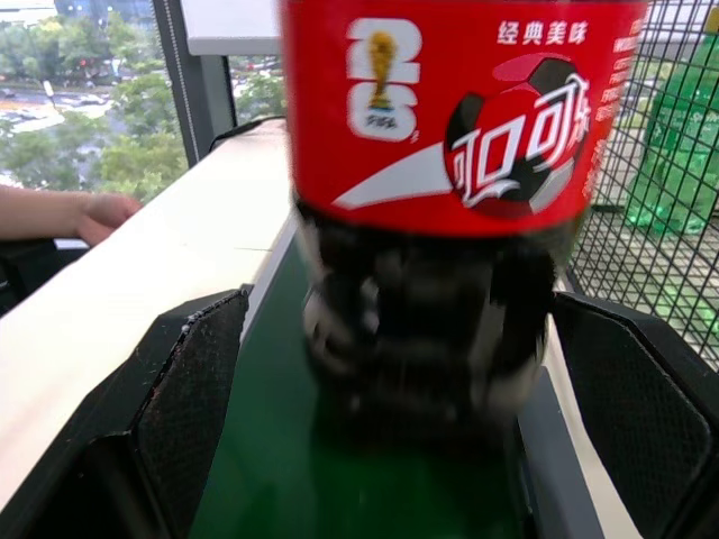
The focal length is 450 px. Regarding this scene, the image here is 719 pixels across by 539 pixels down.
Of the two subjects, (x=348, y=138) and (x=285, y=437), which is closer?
(x=348, y=138)

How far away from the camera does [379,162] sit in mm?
74

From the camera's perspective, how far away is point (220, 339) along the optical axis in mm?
84

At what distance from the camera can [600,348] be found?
0.261 ft

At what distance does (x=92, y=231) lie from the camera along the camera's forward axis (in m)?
0.595

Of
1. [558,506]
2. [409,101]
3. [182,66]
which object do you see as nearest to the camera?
[409,101]

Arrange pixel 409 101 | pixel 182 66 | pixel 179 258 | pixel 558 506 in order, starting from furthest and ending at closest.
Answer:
pixel 182 66 > pixel 179 258 > pixel 558 506 > pixel 409 101

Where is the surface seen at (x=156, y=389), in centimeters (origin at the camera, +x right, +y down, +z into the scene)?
(-2.8, 1.6, 6.1)

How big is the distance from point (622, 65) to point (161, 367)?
8.7 cm

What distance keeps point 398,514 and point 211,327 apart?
58 millimetres

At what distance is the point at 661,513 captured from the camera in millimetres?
63

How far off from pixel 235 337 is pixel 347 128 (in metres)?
0.048

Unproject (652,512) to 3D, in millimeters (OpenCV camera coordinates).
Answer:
(43, 36, 65)

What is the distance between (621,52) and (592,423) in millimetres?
65

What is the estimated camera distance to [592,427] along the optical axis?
0.272 ft

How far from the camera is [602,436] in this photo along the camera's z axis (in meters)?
0.079

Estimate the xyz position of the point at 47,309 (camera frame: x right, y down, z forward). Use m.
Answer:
(-0.198, 0.024, 0.276)

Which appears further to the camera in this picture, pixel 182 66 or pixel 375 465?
pixel 182 66

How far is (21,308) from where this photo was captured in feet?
0.913

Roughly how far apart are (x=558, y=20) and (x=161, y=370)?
75 mm

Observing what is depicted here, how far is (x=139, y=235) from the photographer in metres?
0.367

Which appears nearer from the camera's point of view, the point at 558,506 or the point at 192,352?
the point at 192,352
